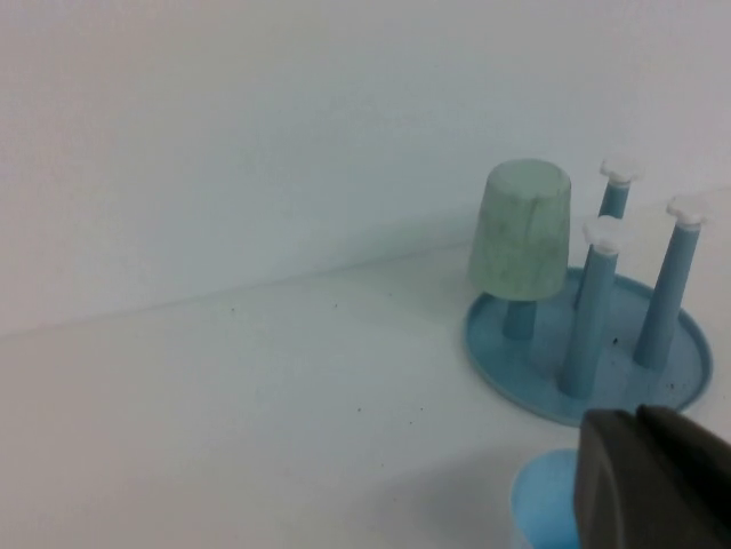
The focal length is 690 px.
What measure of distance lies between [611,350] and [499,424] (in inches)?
4.80

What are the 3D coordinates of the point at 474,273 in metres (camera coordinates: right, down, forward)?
(0.084, -0.006, 0.548)

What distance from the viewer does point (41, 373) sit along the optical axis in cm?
58.5

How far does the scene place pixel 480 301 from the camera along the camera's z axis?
62.6 cm

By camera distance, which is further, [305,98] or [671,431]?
[305,98]

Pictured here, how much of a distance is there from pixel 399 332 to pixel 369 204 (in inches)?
4.97

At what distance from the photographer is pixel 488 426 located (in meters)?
0.53

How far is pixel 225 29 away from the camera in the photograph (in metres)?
0.52

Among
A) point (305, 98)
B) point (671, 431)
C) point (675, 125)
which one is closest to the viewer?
point (671, 431)

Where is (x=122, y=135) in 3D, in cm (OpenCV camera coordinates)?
(-18.9, -11.3, 54.0)

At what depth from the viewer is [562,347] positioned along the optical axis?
0.57 metres

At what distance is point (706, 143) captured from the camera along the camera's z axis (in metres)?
0.75

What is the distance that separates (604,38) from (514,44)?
0.302ft

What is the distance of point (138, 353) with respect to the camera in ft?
1.98

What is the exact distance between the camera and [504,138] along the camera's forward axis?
0.66m

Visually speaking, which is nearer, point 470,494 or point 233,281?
point 470,494

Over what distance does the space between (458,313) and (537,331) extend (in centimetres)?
7.8

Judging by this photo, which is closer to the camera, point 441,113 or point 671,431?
point 671,431

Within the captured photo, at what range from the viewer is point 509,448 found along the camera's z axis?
0.51 m

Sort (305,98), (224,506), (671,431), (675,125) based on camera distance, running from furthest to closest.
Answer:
(675,125), (305,98), (224,506), (671,431)

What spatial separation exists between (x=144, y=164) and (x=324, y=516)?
307 mm

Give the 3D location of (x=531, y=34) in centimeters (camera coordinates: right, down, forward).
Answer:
(14.1, -21.3, 60.5)

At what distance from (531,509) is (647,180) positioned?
0.49m
